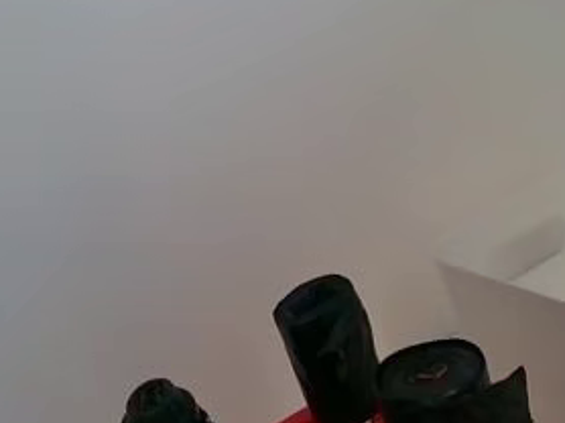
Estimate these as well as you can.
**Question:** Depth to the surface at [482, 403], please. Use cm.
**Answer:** 29.8 cm.

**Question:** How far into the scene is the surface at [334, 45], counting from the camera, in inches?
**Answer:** 21.9 in.

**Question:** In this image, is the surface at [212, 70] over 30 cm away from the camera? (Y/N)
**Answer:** Y.

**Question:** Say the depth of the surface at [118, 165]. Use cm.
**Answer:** 50.2 cm.

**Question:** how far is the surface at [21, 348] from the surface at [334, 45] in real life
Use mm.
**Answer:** 286 mm.

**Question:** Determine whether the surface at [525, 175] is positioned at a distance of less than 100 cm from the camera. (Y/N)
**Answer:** Y.

